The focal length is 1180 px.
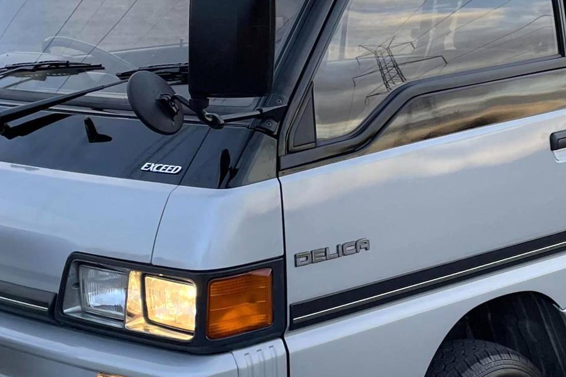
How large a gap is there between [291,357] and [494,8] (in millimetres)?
1430

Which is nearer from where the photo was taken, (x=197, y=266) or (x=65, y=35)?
(x=197, y=266)

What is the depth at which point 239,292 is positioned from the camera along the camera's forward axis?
2.98 m

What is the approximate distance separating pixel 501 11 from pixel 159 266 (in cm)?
154

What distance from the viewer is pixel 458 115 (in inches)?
140

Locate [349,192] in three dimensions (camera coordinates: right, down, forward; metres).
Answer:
(0.18, 0.01, 3.23)

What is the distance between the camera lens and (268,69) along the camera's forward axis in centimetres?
299

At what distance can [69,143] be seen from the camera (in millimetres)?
3378

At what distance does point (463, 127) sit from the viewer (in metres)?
3.57

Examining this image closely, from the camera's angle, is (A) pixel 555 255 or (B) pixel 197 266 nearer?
(B) pixel 197 266

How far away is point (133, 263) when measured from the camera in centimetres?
303

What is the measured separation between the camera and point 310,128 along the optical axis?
3.21 m

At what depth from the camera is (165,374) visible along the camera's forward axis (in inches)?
116

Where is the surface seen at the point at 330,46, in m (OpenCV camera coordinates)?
(0.14, -0.40, 3.34)

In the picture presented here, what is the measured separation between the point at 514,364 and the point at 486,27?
108 cm

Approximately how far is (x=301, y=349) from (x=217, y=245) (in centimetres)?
38

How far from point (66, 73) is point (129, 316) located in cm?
106

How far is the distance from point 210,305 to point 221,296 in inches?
1.5

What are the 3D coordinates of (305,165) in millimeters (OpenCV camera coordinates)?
(62, -62, 3155)

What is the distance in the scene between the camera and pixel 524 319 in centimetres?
395

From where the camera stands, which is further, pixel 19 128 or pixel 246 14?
pixel 19 128
